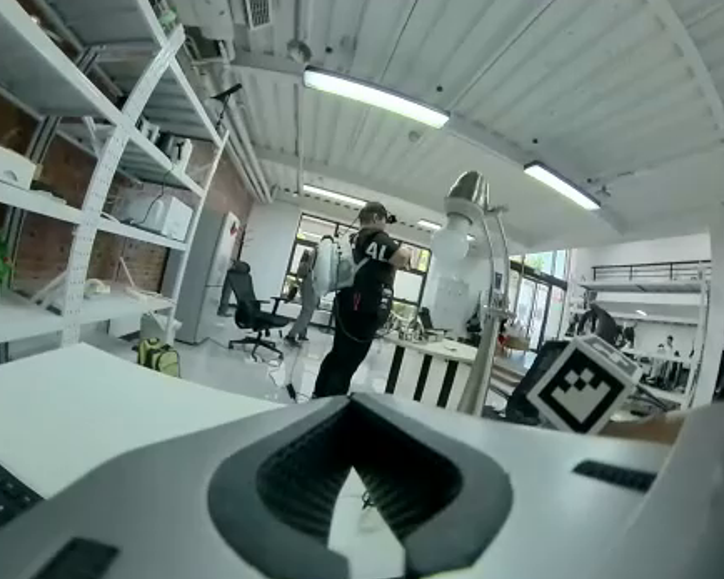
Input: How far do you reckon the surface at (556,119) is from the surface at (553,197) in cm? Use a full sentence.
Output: In the real scene, the surface at (556,119) and the surface at (553,197) are separated by 156 cm, point to point.
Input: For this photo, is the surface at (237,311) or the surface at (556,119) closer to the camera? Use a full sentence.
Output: Between the surface at (556,119) and the surface at (237,311), the nearer to the camera turns out to be the surface at (556,119).
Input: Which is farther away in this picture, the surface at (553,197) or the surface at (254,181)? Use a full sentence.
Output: Looking at the surface at (553,197) and the surface at (254,181), the one further back is the surface at (254,181).
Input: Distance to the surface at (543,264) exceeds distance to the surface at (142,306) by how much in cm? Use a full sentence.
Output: Behind the surface at (142,306), at a greater camera distance, sits the surface at (543,264), by 291 cm.
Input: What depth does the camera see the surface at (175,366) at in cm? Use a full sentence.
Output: The surface at (175,366) lies at roughly 135 cm from the camera.
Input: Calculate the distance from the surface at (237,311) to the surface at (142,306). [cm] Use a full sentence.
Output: In the real scene, the surface at (237,311) and the surface at (142,306) are separated by 142 cm, point to point.
